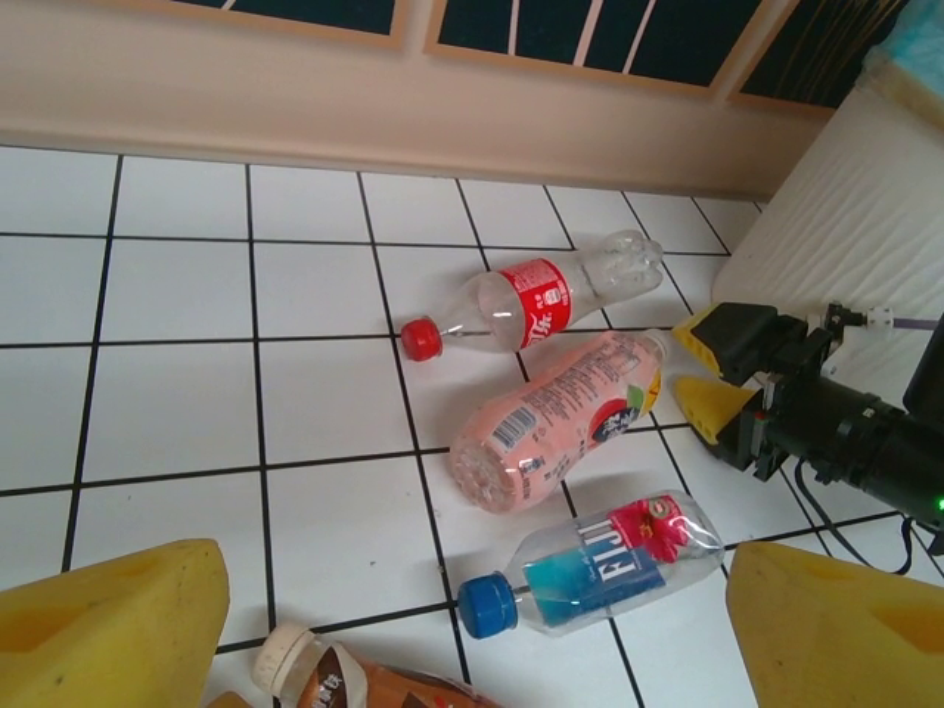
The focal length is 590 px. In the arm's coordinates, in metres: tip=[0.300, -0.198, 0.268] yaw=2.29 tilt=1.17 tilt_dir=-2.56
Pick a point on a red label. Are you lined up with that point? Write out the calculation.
Red label: pixel (531, 303)
Going straight down, the gripper lands: below the image
Gap right in the image: about 0.106 m
Gap up in the image: about 0.276 m
Image right, in the arm's axes = (cos(yaw), sin(yaw)) = (cos(2.29), sin(2.29)) = (-0.659, 0.752)
Image up, in the arm's axes = (-sin(yaw), cos(yaw)) = (-0.752, -0.659)
Move = gap right * image right + gap up * image up = 0.106 * (-0.659, 0.752) + 0.276 * (-0.752, -0.659) = (-0.277, -0.102) m
Goal = tip + move = (0.300, -0.198) + (-0.277, -0.102) = (0.023, -0.300) m
Length of the move = sqrt((-0.277)^2 + (-0.102)^2) = 0.295 m
Lined up (within 0.02 m)? 0.295 >= 0.02, so no
